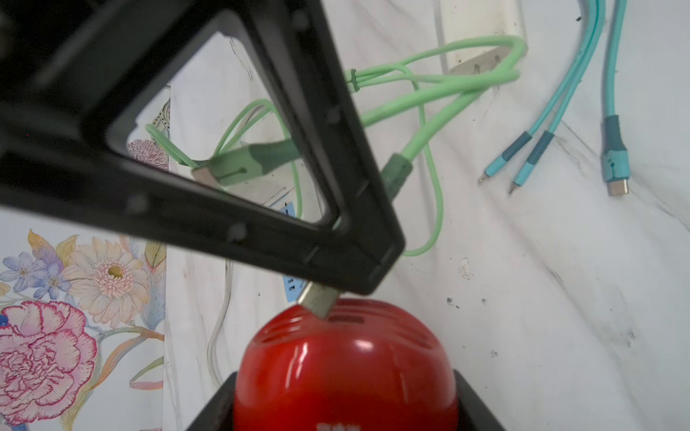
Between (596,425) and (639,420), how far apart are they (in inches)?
0.75

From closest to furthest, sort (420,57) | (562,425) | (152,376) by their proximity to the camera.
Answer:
(562,425), (420,57), (152,376)

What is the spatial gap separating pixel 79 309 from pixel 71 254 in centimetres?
8.0

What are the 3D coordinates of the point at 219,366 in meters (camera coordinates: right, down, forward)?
(-0.163, 0.184, 0.412)

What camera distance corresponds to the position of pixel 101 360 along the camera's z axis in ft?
1.649

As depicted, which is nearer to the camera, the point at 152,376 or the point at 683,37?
the point at 683,37

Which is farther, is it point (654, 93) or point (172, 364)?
point (172, 364)

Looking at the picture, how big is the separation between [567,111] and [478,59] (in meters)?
0.058

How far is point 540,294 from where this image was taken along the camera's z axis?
18.4 centimetres

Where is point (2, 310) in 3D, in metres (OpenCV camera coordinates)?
(-0.464, 0.121, 0.429)

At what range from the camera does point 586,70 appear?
175 mm

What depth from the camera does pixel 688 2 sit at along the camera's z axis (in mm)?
150

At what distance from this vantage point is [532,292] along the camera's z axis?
0.187m

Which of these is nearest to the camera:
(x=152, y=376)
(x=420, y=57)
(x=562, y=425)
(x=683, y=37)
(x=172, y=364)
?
(x=683, y=37)

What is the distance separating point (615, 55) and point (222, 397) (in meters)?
0.229

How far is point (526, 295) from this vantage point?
0.619ft

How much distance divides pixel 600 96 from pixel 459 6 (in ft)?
0.313

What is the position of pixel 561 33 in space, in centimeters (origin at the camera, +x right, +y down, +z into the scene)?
(12.8, -10.1, 18.4)

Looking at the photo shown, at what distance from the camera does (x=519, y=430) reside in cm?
18.8

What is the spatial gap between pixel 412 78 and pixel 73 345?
593 mm

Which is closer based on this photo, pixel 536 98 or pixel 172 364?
pixel 536 98

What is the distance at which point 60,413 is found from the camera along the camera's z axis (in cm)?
46.2

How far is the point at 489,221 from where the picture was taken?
20.4 cm
